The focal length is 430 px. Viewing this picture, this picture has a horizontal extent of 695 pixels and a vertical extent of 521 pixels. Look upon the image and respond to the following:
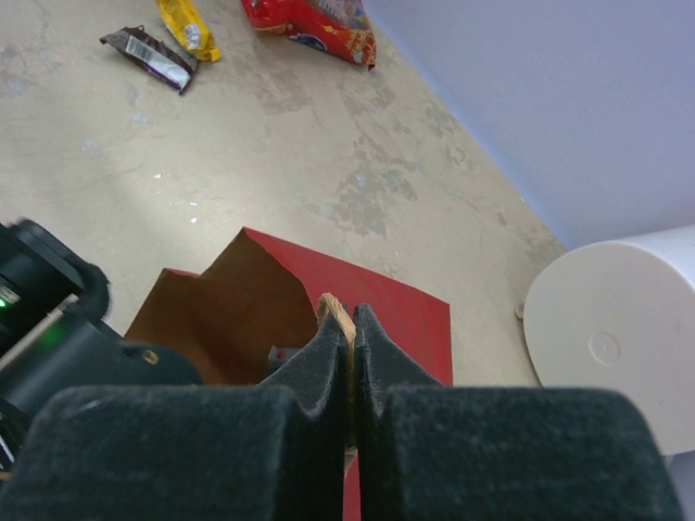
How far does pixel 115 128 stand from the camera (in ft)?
1.688

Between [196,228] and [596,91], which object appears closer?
[196,228]

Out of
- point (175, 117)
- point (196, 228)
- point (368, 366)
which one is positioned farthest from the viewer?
point (175, 117)

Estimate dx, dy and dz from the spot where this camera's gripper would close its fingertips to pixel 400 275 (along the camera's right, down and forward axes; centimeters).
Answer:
(6.2, -0.4, 41.9)

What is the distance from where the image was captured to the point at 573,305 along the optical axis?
1.604 feet

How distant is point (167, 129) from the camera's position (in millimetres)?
538

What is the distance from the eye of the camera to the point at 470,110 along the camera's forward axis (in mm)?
715

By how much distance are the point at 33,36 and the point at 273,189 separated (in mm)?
350

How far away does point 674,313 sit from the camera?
0.387 meters

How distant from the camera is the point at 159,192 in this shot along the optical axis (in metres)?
0.502

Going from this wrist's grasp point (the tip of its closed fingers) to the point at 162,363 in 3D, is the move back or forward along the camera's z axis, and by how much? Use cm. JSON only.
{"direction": "forward", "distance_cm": 1.9}

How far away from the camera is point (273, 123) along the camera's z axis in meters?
0.595

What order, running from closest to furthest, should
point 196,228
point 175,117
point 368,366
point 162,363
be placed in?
point 368,366 → point 162,363 → point 196,228 → point 175,117

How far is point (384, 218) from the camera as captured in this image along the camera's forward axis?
595 millimetres

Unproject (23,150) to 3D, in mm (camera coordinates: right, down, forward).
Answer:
(-370, -129, 469)

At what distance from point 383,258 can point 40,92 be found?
0.462 metres

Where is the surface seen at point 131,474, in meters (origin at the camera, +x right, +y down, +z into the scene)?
(-0.016, 0.015, 0.030)

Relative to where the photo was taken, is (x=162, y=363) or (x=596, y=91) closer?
(x=162, y=363)

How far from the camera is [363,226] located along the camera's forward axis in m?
0.579

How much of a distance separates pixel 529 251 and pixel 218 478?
69.2cm

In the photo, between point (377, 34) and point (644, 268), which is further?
point (377, 34)

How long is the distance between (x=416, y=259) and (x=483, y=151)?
26.1 cm

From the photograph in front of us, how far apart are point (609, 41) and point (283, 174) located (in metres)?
0.448

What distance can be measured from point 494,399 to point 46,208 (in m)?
0.548

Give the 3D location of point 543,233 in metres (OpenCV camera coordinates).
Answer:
(0.305, -0.052, 0.687)

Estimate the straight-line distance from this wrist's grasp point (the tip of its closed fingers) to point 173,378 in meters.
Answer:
0.080

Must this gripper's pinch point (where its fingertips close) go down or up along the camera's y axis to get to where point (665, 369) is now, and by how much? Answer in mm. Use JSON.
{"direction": "down", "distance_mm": 83}
